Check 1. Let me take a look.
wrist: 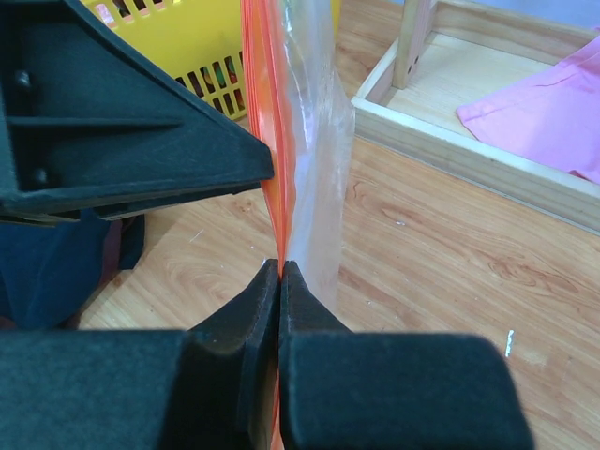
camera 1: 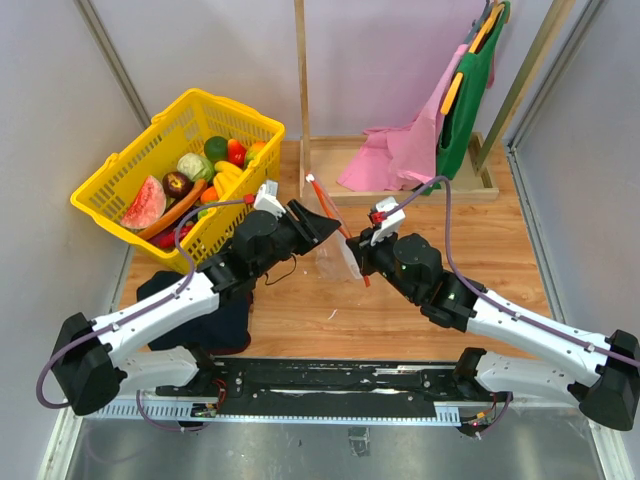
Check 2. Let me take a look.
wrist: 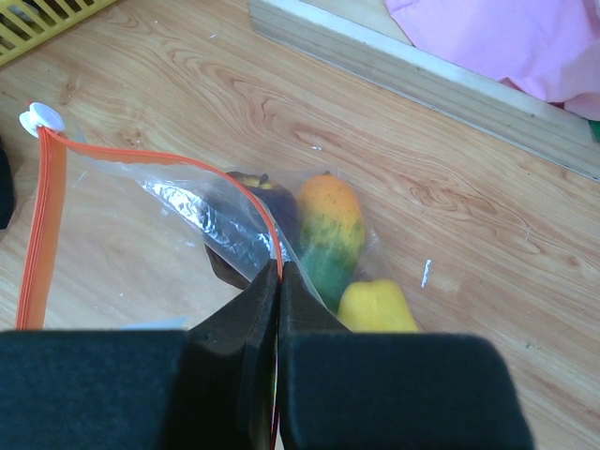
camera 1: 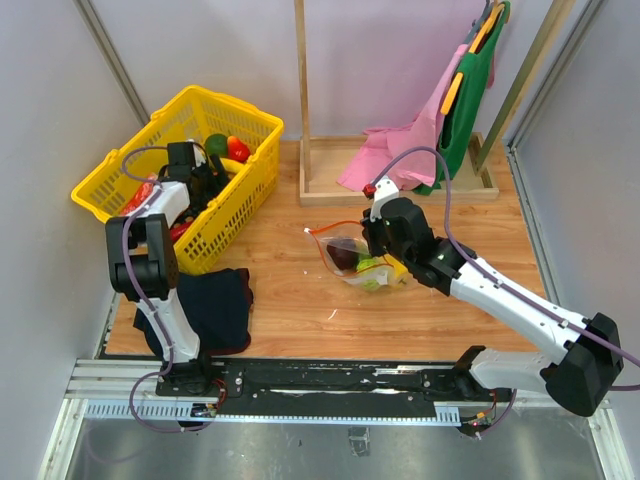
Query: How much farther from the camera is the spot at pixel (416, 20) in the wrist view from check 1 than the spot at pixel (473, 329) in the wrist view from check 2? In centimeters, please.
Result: 8.1 cm
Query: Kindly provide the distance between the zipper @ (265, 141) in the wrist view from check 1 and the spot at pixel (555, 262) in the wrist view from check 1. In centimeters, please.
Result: 36.1 cm
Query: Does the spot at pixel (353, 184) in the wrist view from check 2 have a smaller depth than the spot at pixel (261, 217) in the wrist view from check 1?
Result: yes
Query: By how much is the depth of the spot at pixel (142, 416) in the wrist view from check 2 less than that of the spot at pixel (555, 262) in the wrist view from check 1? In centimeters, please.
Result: 33.8 cm
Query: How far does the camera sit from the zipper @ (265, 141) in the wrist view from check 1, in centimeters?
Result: 14.6 cm
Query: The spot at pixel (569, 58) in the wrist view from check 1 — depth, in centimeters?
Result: 45.8 cm
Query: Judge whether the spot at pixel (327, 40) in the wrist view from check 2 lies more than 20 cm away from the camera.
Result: yes
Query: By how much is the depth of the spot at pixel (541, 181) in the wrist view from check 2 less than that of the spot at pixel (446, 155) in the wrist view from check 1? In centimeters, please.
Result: 6.3 cm
